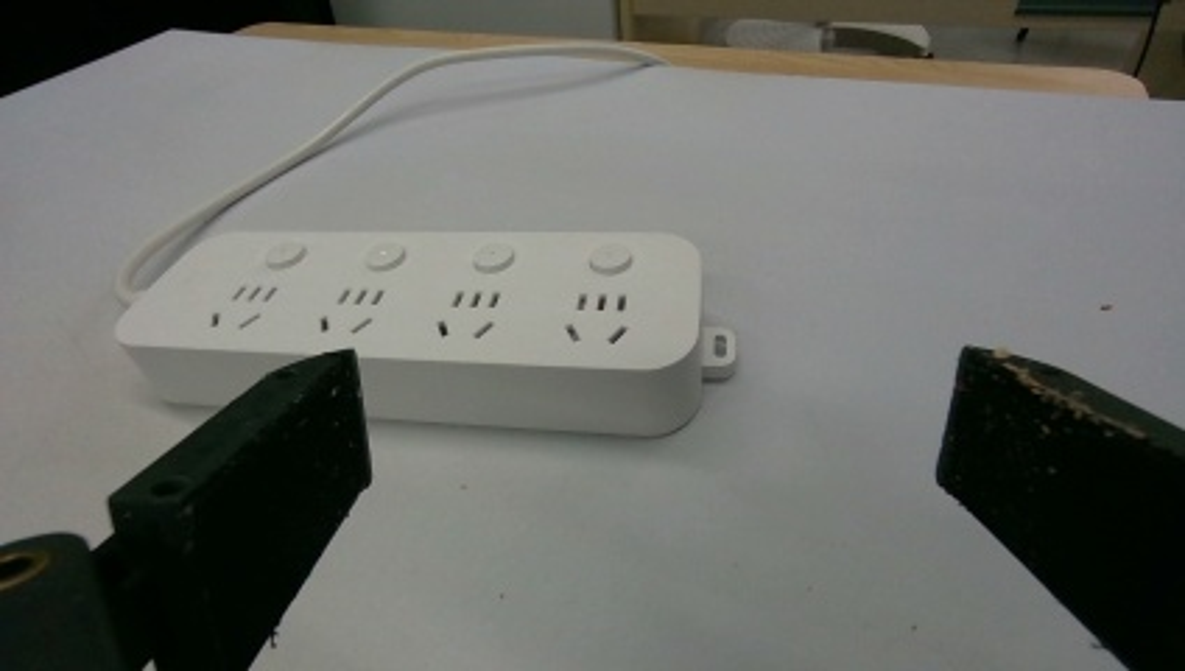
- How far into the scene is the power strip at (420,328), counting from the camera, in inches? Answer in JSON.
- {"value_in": 7.7}
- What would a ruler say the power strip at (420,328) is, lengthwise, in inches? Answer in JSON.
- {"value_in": 7.8}
